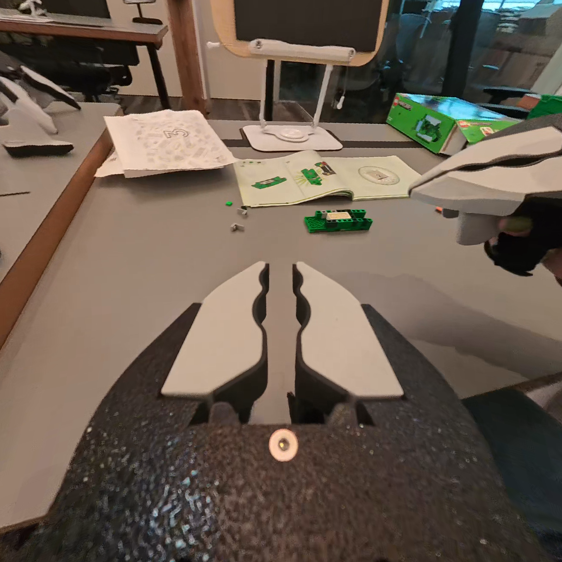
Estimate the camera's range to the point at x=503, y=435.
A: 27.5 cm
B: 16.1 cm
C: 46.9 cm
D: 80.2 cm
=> A
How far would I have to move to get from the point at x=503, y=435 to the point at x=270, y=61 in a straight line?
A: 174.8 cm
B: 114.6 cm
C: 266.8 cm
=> A
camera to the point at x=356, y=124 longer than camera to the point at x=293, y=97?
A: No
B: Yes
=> A
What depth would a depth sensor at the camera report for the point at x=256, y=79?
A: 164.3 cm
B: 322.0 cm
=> B
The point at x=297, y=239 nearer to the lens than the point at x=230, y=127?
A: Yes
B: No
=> A
